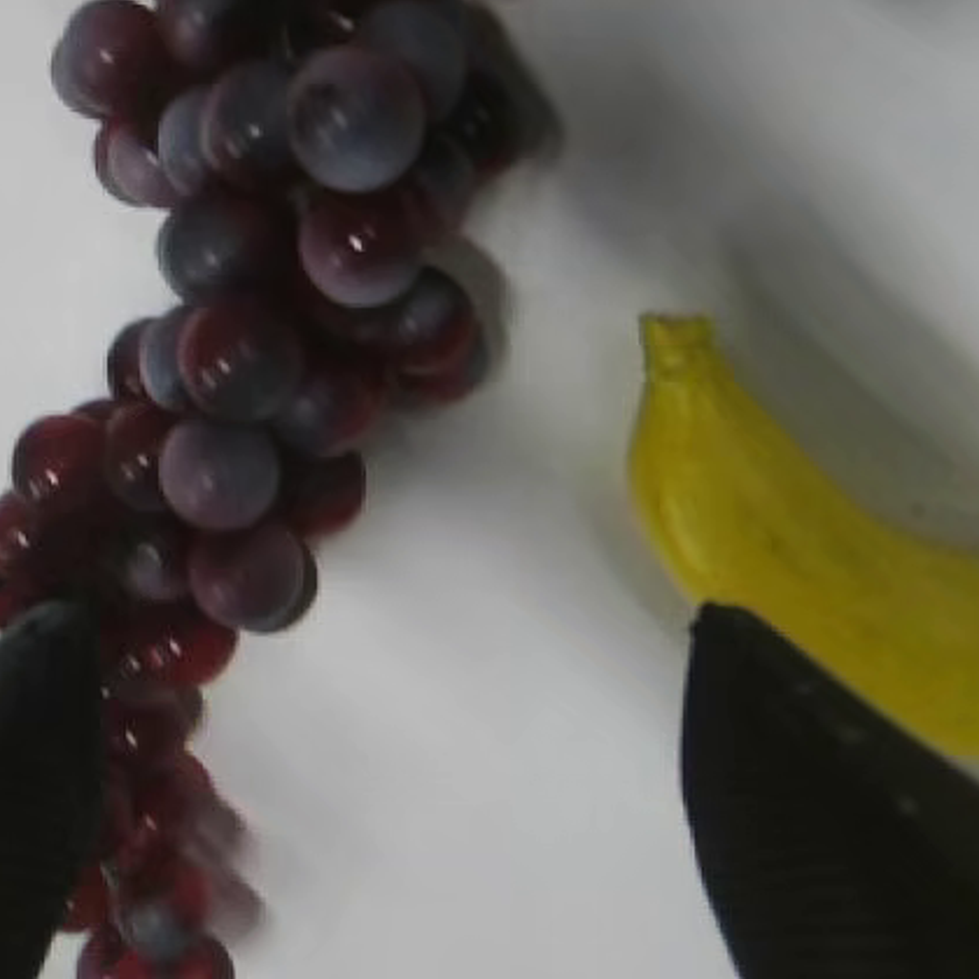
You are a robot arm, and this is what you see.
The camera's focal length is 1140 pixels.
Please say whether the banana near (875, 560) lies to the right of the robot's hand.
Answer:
yes
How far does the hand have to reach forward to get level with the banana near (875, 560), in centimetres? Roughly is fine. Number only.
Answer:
7
